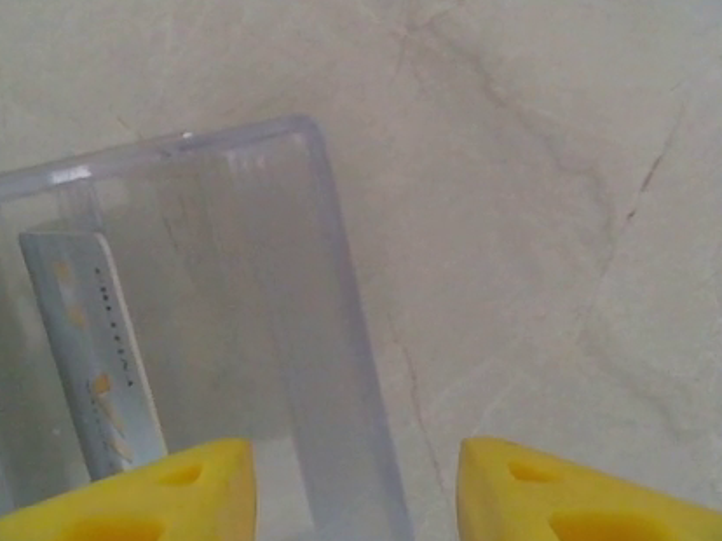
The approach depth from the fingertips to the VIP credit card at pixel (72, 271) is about 5.5 centimetres.
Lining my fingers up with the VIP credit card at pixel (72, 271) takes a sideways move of 5.9 centimetres to the left.
